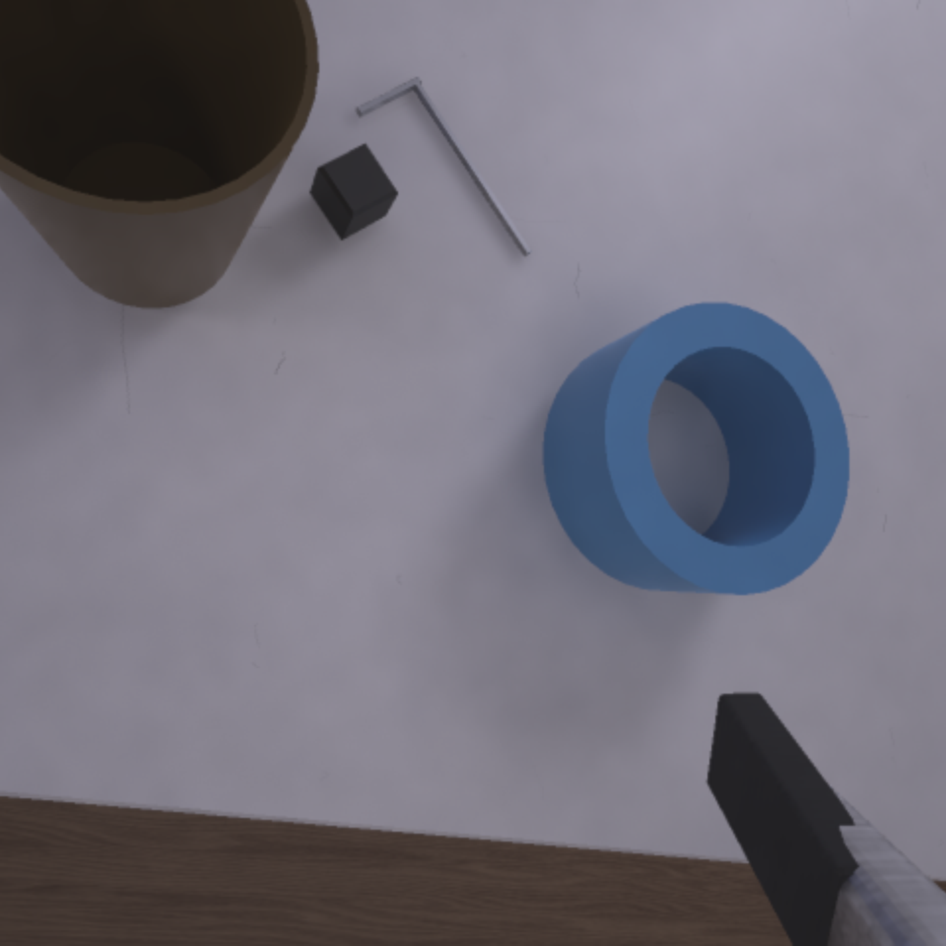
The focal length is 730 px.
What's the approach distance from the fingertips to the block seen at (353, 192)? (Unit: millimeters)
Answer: Roughly 201 mm ahead of the tips.
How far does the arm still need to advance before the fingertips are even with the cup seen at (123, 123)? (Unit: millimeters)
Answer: The cup seen at (123, 123) is 193 mm ahead.
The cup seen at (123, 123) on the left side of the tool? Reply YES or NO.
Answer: YES
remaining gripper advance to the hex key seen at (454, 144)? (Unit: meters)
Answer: Around 0.25 m forward.
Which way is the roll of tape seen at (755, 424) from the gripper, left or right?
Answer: Pretty sure it's right.
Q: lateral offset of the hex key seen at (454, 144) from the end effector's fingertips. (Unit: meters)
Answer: 0.03 m right.
